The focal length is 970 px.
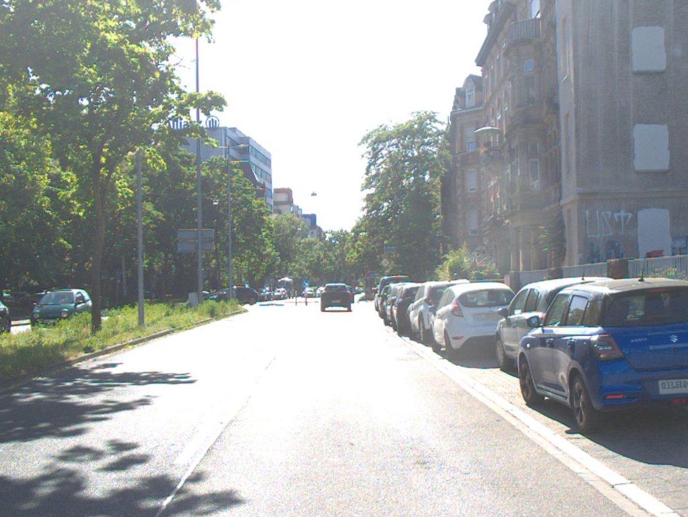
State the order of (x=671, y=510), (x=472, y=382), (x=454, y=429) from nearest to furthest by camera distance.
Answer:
(x=671, y=510) → (x=454, y=429) → (x=472, y=382)

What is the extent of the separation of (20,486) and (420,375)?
9393 millimetres

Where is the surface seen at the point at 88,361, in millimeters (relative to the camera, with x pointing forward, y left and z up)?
(18520, 4894, -1881)

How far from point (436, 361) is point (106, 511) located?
12.9 m

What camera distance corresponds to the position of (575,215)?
3802 centimetres

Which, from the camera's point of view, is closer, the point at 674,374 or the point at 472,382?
the point at 674,374

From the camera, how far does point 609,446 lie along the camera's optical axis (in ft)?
29.2

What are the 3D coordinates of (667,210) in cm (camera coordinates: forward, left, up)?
(3749, -1255, 176)

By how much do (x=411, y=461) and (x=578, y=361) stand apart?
2746 mm

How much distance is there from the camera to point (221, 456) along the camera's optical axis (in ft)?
28.1

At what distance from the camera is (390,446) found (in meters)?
8.99

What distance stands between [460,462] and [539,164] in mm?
38025

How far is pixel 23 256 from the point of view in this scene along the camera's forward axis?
6258 cm

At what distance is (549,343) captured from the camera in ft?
36.9

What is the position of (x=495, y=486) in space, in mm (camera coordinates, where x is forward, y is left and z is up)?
(7244, -1142, -1632)

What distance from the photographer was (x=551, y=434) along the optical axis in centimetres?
987

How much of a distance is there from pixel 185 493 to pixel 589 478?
314 centimetres

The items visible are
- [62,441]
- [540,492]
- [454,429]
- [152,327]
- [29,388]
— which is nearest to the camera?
[540,492]

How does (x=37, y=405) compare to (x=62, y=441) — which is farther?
(x=37, y=405)

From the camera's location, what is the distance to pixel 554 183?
138 ft

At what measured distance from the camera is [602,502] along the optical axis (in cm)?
669

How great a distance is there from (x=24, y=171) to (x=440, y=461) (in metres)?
48.6

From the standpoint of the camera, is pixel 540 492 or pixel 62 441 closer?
pixel 540 492
